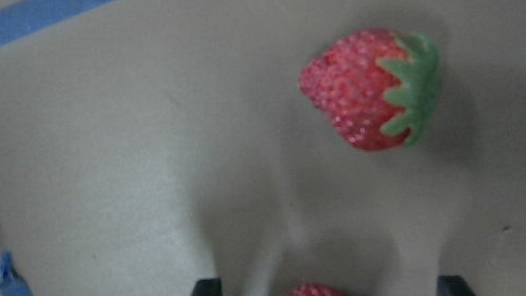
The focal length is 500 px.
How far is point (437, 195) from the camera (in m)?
0.151
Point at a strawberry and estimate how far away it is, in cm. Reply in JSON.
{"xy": [375, 82], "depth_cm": 11.9}
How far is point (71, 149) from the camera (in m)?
0.153
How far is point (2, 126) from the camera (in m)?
0.153
